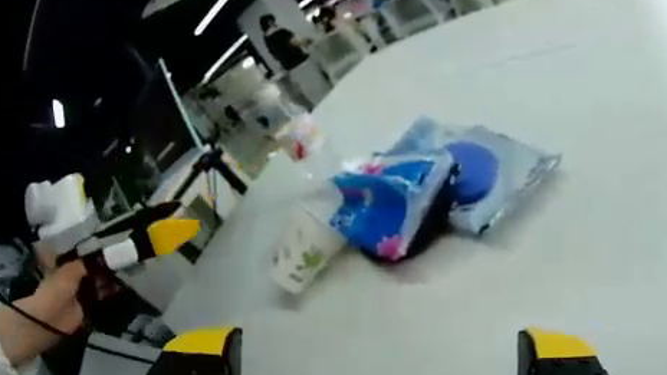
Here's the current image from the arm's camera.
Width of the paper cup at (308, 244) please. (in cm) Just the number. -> 5.4
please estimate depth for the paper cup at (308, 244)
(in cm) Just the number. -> 29.4
